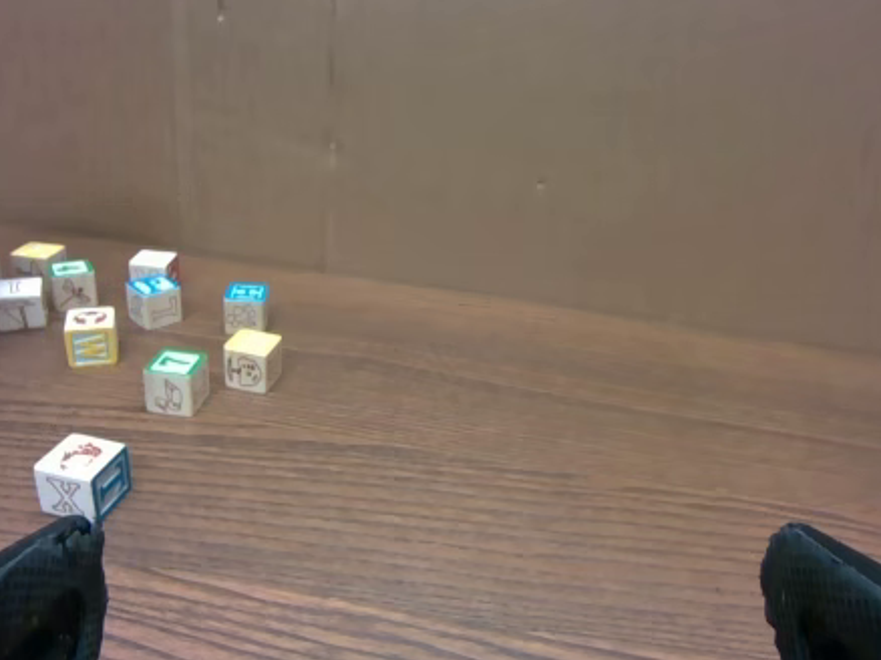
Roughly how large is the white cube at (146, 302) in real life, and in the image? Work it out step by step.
Physical size ≈ 3.8 cm
Edge pixels: (127, 302), (180, 302)
Size in pixels = 180 − 127 = 53 px
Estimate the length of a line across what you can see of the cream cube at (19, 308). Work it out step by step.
Physical size ≈ 3.7 cm
Edge pixels: (15, 278), (22, 328)
Size in pixels = √((22 − 15)² + (328 − 278)²) = 50 px
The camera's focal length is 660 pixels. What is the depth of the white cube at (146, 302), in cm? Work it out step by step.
Depth = focal length × physical size ÷ size in pixels = 660 × 3.8 ÷ 53 = 47.3 cm
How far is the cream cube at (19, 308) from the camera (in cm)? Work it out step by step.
Depth = focal length × physical size ÷ size in pixels = 660 × 3.7 ÷ 50 = 48.8 cm
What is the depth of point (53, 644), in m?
0.083
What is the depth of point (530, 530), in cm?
35.9
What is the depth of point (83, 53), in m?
0.590
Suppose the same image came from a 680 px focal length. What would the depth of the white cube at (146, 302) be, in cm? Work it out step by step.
Depth = focal length × physical size ÷ size in pixels = 680 × 3.8 ÷ 53 = 48.8 cm
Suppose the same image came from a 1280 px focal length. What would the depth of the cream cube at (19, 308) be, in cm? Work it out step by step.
Depth = focal length × physical size ÷ size in pixels = 1280 × 3.7 ÷ 50 = 94.7 cm
